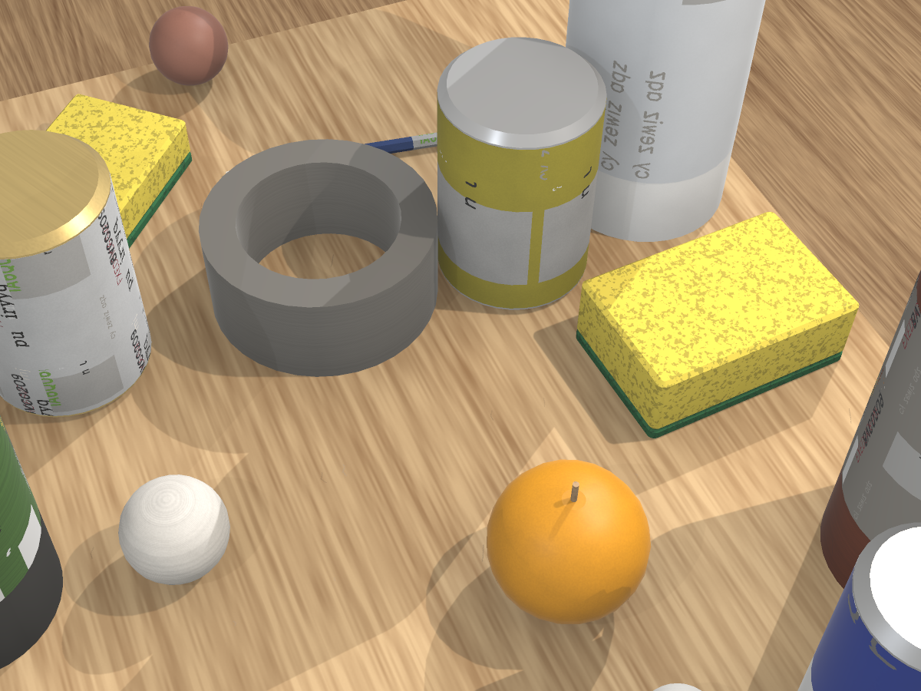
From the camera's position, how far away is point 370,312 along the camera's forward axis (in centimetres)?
59.5

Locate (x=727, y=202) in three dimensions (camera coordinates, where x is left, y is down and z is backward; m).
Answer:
(-0.138, -0.074, -0.697)

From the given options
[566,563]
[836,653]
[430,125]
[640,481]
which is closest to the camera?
[836,653]

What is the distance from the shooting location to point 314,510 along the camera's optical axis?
1.879 ft

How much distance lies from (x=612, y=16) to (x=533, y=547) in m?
0.24

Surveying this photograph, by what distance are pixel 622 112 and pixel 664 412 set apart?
0.464 feet

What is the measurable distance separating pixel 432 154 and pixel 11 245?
26.2 centimetres

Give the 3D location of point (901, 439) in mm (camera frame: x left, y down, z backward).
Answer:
(-156, 33, -477)

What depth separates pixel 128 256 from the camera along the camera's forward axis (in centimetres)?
57.8

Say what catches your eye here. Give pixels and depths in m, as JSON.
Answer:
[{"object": "ball", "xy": [174, 530], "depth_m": 0.519}]

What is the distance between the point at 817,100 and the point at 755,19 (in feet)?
5.50

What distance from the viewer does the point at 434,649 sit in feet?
1.74

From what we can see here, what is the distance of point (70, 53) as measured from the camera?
2246 mm

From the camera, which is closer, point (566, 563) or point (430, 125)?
point (566, 563)

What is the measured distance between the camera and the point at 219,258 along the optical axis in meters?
0.60

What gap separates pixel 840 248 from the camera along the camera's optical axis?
197.5 centimetres

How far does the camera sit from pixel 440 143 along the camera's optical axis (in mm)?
597

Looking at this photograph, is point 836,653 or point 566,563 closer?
point 836,653
